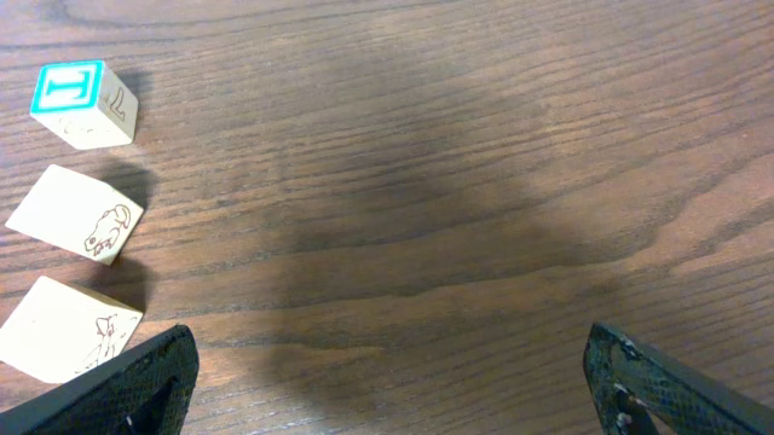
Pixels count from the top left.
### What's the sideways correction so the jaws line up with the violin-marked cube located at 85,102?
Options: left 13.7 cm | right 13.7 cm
left 13.7 cm

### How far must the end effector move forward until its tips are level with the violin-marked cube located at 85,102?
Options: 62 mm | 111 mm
111 mm

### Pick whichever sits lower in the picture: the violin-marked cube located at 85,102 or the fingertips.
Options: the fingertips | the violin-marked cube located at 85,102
the fingertips

